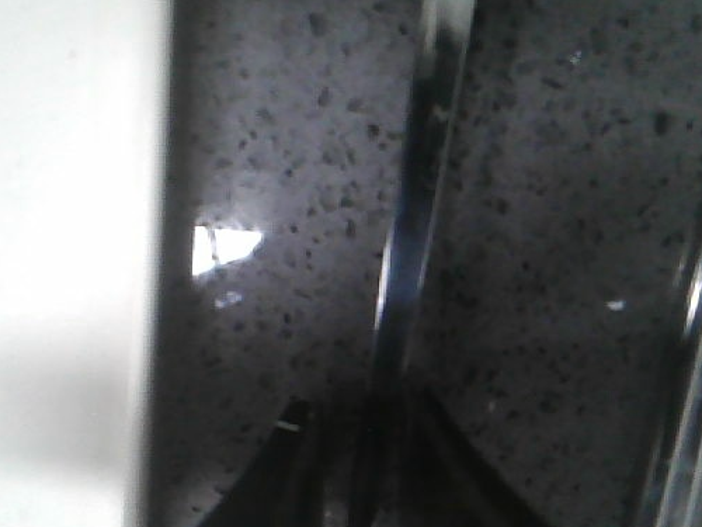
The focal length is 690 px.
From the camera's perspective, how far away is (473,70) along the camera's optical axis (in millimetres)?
114

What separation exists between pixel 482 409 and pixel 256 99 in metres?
0.068

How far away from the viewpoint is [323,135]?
0.380ft

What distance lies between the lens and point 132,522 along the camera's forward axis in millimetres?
128

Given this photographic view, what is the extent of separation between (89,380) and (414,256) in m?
0.061

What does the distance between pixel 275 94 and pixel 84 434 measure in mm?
69

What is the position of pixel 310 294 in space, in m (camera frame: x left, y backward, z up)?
(0.007, -0.122, -0.005)

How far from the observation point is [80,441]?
12.5 cm

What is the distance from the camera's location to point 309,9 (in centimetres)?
11.1

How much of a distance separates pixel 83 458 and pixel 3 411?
0.016 meters

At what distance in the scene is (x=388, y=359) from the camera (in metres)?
0.123

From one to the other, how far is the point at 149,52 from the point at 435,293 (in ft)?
0.203

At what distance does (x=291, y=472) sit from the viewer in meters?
0.088

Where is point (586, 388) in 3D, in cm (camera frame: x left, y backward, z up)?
(-4.3, -12.7, -2.3)

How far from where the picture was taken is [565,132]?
117mm

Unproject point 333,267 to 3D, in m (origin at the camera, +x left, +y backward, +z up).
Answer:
(0.003, -0.121, -0.001)

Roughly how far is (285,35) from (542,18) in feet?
0.137

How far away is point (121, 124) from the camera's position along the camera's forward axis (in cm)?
11.2
